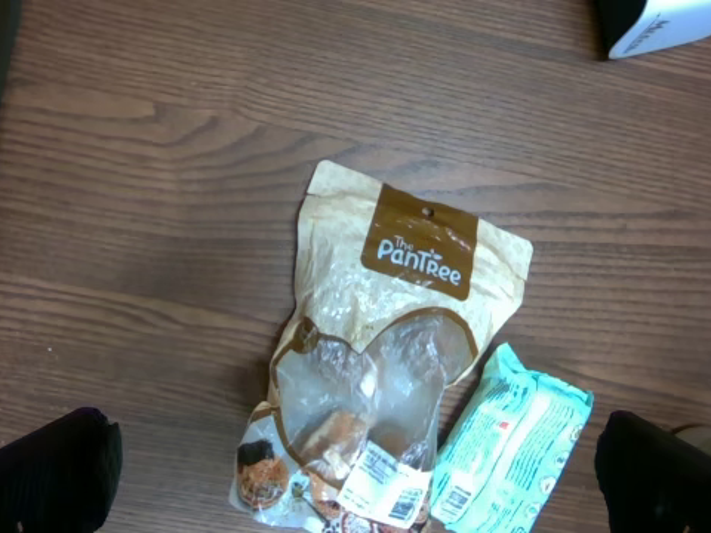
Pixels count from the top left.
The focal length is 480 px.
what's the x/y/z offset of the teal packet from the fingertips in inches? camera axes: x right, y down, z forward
(4.1, 3.3, 8.2)

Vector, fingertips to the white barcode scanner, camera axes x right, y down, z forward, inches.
(7.2, -7.1, 7.5)

